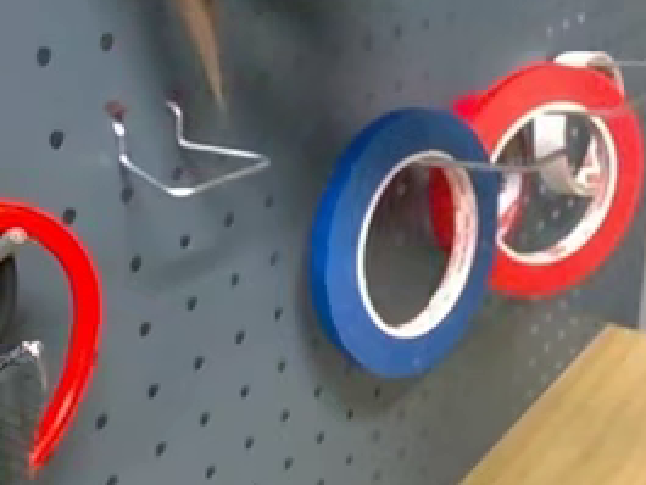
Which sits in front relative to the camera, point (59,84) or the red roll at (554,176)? Point (59,84) is in front.
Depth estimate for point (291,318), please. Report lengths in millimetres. About 391 millimetres from the camera.
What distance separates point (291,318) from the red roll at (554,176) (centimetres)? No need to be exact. Just about 20 centimetres.
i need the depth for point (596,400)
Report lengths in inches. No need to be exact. Looks like 25 inches.
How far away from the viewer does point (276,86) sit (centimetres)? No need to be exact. 35 centimetres from the camera.
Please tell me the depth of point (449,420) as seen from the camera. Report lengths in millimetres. 535 millimetres, roughly.
